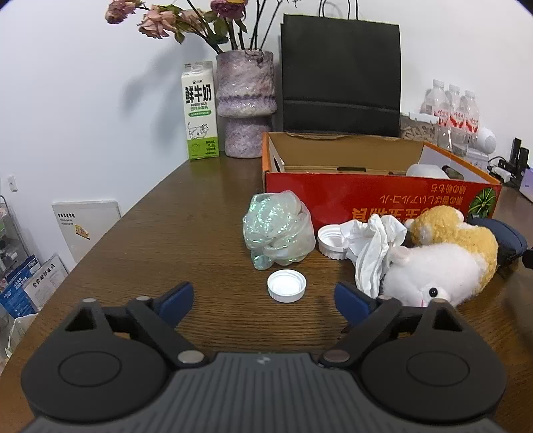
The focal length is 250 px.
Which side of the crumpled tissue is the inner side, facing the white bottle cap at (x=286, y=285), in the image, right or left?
left

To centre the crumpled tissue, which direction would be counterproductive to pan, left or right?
left

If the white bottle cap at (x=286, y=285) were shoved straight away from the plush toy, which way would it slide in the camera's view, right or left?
left

